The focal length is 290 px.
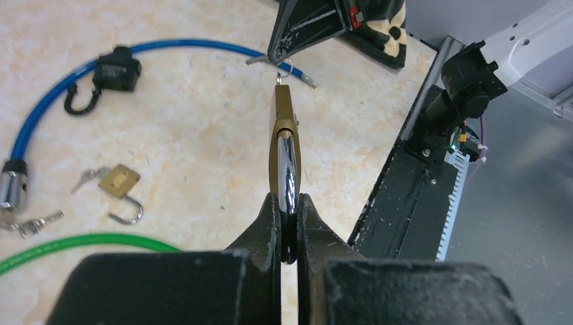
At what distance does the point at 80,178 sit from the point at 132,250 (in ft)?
0.376

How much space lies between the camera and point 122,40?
47.7cm

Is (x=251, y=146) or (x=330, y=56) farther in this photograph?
(x=330, y=56)

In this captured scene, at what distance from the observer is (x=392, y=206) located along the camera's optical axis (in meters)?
0.440

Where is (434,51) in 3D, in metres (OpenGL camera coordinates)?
(0.332, 0.258, -0.673)

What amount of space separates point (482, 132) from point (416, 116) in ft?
0.451

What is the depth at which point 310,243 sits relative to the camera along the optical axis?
0.085m

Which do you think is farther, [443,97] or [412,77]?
[412,77]

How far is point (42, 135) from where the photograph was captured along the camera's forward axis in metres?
0.372

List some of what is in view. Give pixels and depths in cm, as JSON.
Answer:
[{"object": "brass padlock", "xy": [277, 125], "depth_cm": 13.9}]

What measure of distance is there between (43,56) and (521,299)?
30.79 inches

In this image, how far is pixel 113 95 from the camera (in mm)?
423

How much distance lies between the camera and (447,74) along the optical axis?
0.455 m

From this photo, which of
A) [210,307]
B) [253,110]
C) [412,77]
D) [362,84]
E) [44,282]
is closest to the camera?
[210,307]

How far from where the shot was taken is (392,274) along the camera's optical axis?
3.3 cm

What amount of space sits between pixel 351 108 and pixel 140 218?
37.6 cm

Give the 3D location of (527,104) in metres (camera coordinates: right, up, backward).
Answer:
(0.535, 0.131, -0.653)

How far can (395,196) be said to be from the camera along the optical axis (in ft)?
1.482
